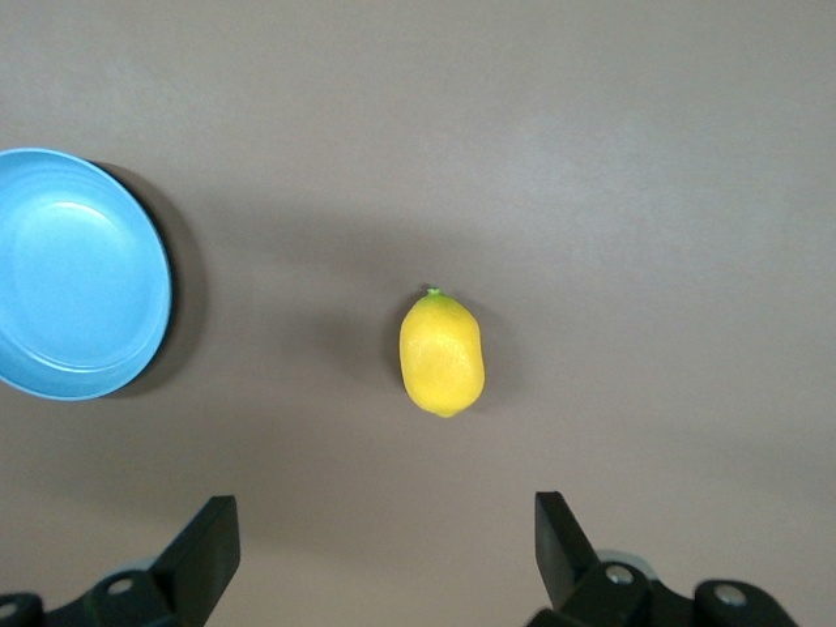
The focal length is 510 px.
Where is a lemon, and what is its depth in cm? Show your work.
Location: (443, 354)
Endpoints: (432, 287), (449, 417)
Apparent span = sqrt((449 - 432)**2 + (417 - 287)**2) = 131 px
Actual span ~ 9.2 cm
Distance from the camera = focal length * actual span / apparent span = 510 * 9.2 / 131 = 35.8 cm
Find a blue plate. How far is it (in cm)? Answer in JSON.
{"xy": [72, 272], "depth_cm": 40.4}
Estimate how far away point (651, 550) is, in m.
0.407
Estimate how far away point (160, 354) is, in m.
0.419
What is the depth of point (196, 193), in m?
0.390
